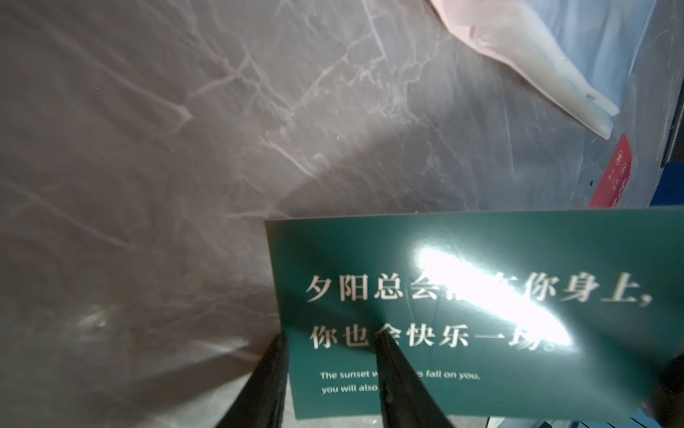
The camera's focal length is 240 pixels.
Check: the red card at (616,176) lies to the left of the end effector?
No.
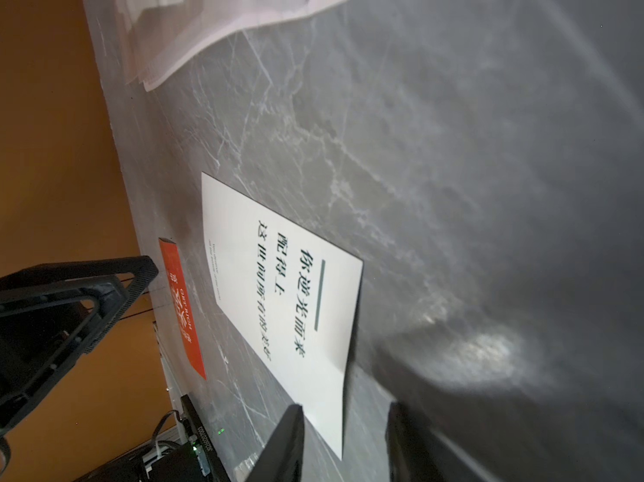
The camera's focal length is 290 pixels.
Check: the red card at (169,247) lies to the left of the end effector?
Yes.
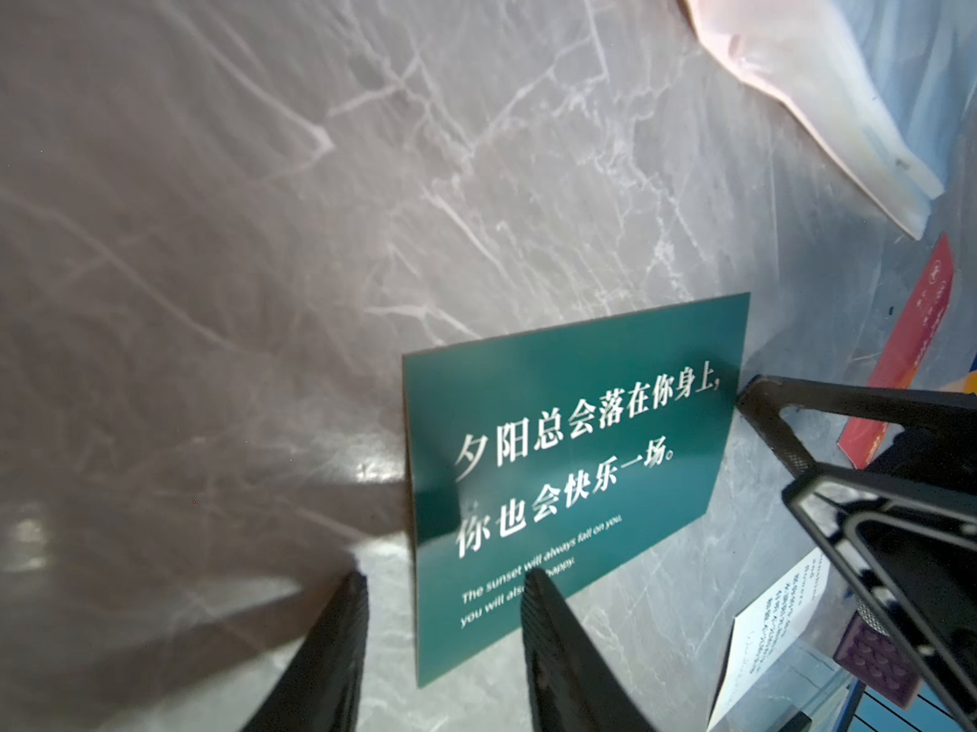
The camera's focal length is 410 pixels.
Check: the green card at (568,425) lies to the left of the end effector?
No.
